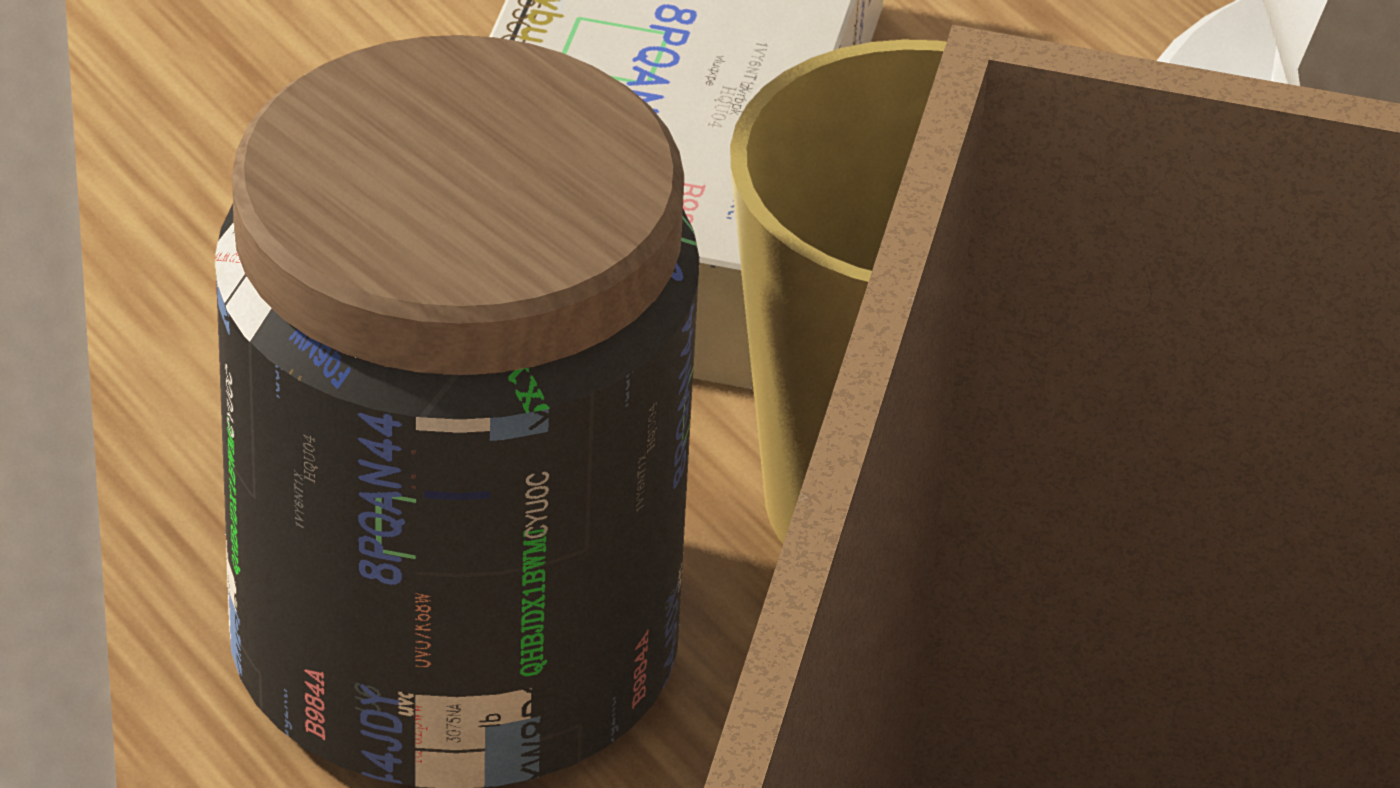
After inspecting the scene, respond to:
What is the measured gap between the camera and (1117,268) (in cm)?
71.7

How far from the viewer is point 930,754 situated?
31.44 inches

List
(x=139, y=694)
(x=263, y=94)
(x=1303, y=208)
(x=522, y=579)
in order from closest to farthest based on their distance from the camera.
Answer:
1. (x=1303, y=208)
2. (x=522, y=579)
3. (x=139, y=694)
4. (x=263, y=94)

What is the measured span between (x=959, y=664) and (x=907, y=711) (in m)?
0.017

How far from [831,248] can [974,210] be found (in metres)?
0.143

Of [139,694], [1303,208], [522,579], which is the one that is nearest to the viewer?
[1303,208]

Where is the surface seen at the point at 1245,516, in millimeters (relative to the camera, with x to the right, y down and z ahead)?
(90, 20, 745)

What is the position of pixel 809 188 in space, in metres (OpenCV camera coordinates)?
(0.020, -0.038, 0.846)

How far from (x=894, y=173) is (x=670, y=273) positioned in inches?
4.10

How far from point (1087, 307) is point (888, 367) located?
0.089 metres

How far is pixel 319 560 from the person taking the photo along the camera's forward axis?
773 mm

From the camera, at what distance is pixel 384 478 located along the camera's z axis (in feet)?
2.472

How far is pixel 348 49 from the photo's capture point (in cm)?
96.8

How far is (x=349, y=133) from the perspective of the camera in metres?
0.765

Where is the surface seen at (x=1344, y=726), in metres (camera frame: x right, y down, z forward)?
(0.110, 0.057, 0.771)

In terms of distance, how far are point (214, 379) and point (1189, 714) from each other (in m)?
0.218

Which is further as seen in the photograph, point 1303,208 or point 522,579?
point 522,579

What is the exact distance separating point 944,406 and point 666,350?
0.177 feet

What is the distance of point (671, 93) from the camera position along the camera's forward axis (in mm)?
911

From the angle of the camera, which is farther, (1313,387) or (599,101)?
(599,101)

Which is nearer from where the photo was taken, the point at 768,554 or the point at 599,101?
the point at 599,101

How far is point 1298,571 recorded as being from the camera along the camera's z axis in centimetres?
75.0

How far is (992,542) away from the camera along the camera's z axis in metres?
0.762
